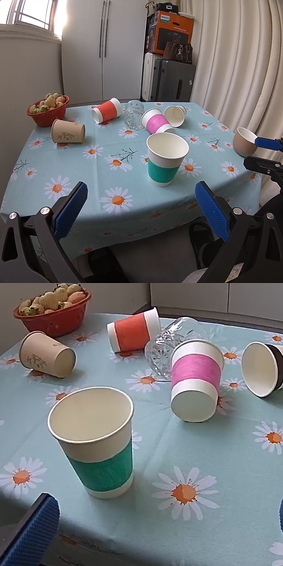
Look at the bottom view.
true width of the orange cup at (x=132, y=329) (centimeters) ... 9.1
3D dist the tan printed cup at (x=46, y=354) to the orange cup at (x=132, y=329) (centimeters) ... 15.1
